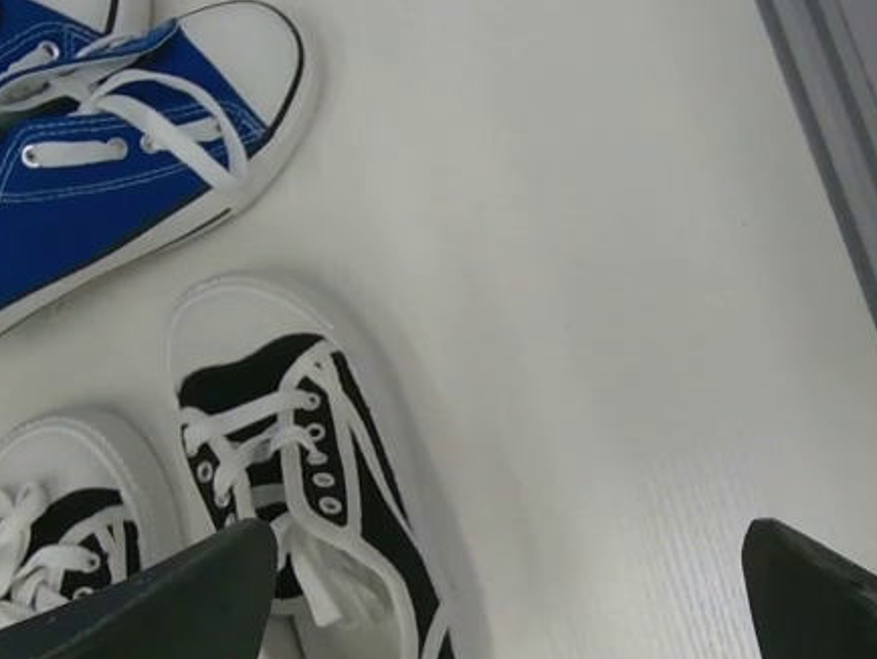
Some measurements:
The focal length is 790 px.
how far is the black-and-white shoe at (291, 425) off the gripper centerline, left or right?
9.8 cm to the left

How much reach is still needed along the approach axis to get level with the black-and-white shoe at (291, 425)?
14.2 cm

